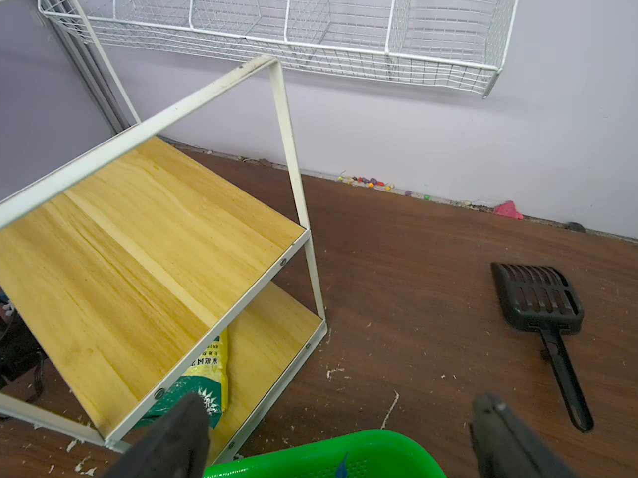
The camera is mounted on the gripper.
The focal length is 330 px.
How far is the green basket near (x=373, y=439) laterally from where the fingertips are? right: 3.2 centimetres
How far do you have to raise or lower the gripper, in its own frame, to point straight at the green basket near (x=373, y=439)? down: 21.1 centimetres
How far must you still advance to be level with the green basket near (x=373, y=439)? 12.9 centimetres
